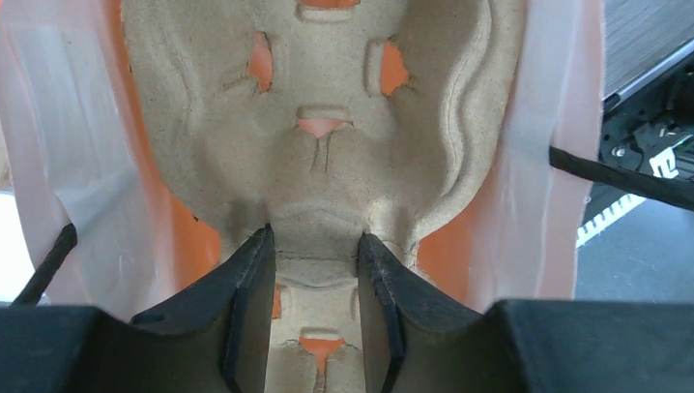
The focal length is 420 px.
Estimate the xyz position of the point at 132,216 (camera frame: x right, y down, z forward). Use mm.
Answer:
(-65, 6, 123)

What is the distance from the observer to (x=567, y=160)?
103mm

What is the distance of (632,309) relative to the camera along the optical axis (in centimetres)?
3.6

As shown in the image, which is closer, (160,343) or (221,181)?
(160,343)

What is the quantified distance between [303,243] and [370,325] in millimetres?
44

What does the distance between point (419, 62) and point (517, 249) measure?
0.210 feet

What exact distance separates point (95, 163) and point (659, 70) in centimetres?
48.7

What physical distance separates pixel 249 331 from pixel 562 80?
0.096m

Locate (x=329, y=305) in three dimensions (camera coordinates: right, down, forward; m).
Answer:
(-0.007, 0.040, 0.156)

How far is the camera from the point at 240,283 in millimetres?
93

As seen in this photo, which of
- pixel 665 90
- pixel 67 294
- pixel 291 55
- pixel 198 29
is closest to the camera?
pixel 67 294

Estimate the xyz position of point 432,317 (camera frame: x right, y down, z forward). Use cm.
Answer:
(1.4, 2.1, 7.3)

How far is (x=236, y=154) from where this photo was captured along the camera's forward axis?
137 millimetres

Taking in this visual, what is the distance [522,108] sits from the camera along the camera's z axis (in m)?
0.117

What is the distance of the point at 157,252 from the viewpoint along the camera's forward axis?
13.8 centimetres

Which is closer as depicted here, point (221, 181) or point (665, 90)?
point (221, 181)

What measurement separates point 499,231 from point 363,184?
4.6 centimetres

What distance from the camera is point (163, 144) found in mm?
125

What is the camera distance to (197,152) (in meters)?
0.128

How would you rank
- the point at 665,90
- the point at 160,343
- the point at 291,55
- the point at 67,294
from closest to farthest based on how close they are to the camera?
the point at 160,343, the point at 67,294, the point at 291,55, the point at 665,90

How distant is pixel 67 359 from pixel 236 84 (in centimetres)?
11.1

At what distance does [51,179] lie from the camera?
0.291 ft

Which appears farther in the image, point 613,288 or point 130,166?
point 613,288
